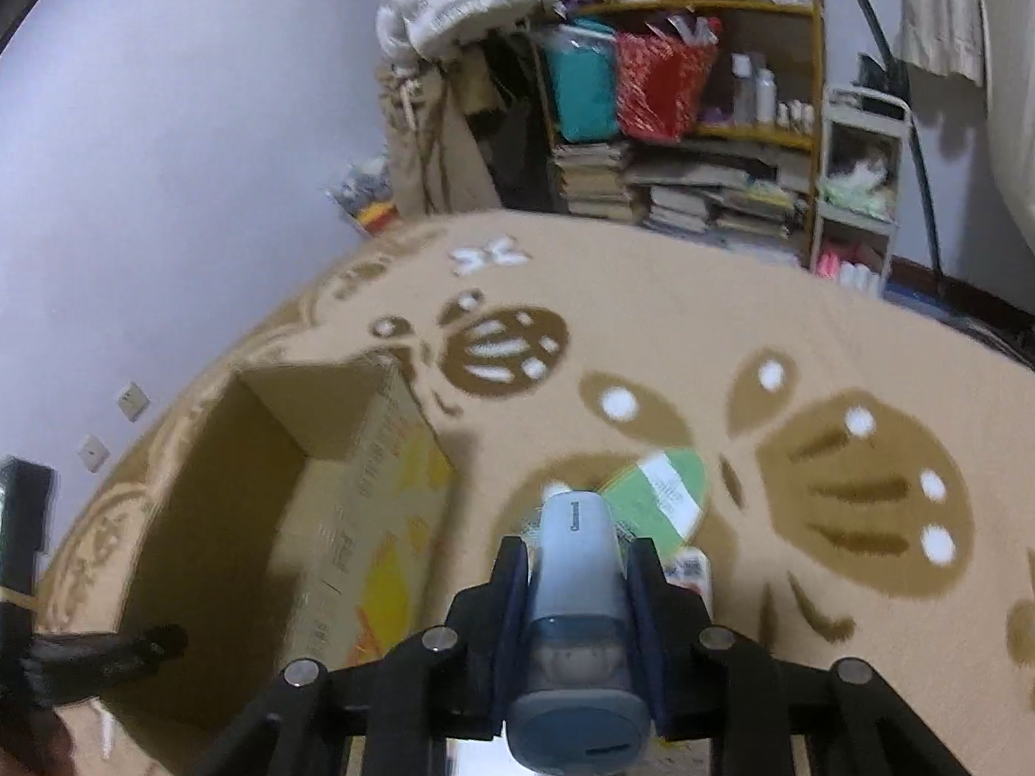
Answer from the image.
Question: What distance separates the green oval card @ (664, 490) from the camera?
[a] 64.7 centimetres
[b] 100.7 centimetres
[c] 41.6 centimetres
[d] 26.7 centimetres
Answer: d

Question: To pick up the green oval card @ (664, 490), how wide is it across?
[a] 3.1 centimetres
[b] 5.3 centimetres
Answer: b

